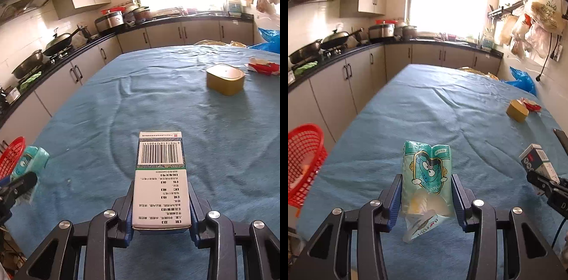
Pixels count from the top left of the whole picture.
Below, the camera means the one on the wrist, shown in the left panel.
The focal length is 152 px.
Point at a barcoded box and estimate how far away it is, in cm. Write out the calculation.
Position in the image: (161, 180)
Endpoints: (135, 181), (187, 180)
Apparent span = sqrt((187 - 135)^2 + (181 - 180)^2) = 52 px
True span: about 3.3 cm
Distance = focal length * true span / apparent span = 152 * 3.3 / 52 = 9.6 cm
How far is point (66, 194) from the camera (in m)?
0.17
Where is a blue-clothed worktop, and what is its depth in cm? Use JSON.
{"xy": [236, 135], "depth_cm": 17.6}
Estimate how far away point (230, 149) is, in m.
0.17
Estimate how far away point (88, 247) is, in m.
0.05
